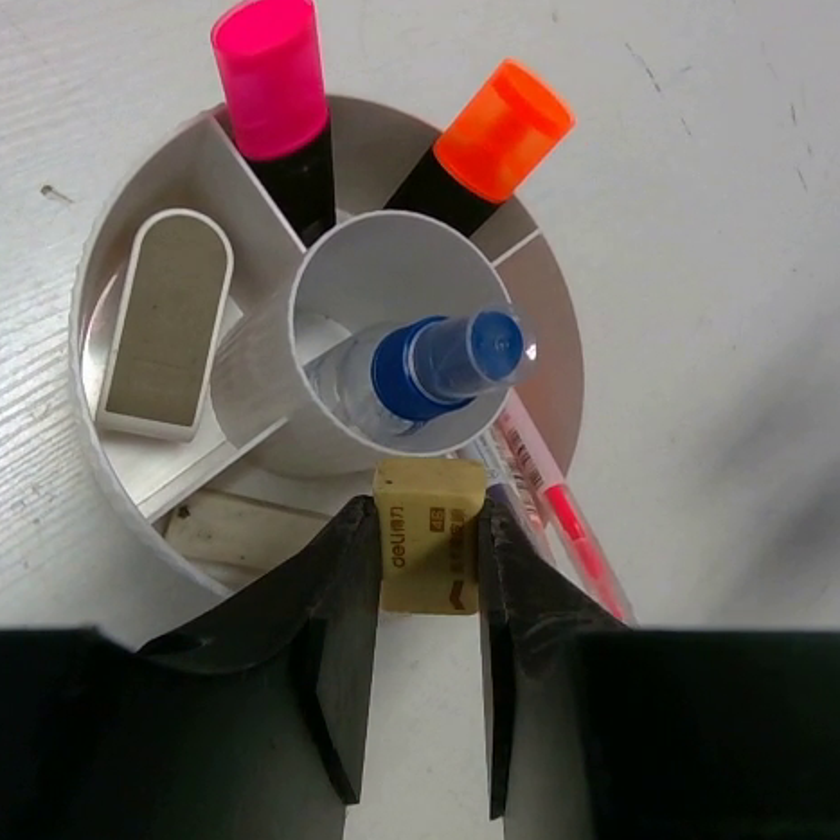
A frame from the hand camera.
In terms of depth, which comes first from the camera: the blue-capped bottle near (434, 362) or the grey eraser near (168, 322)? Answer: blue-capped bottle
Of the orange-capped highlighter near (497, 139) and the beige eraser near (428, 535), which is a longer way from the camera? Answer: orange-capped highlighter
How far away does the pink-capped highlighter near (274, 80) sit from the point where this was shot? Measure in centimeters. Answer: 16.2
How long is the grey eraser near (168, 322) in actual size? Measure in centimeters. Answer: 6.5
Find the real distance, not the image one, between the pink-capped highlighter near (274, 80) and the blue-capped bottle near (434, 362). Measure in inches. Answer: 3.1
